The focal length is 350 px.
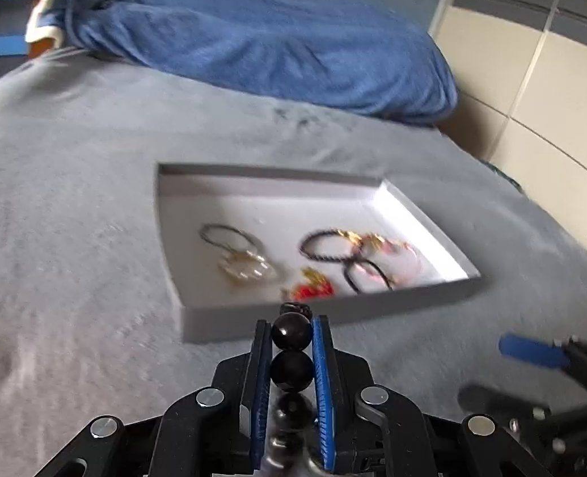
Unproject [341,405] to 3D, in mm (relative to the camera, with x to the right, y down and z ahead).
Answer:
(11, 38, 74)

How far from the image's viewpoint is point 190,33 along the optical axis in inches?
33.15

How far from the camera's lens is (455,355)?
0.873 ft

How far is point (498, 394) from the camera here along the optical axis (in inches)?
5.79

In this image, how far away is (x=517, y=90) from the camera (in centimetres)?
131.2

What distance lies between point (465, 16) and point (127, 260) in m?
2.181

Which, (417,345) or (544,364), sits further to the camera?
(417,345)

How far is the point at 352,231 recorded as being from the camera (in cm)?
38.0

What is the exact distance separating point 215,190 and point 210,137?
0.184 meters

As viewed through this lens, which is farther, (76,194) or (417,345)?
(76,194)

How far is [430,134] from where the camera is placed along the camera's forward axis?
106.2 cm

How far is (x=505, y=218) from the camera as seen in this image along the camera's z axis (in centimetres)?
62.0

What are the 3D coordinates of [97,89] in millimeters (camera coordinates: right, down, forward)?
(-383, -294, 563)

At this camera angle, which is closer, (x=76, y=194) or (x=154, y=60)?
(x=76, y=194)

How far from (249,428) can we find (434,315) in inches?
10.95

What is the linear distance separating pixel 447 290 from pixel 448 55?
1.969m

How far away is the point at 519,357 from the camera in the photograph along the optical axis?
21.5 cm

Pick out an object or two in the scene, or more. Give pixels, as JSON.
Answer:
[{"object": "black bead bracelet", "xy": [291, 369]}, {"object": "grey tray", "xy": [327, 309]}]
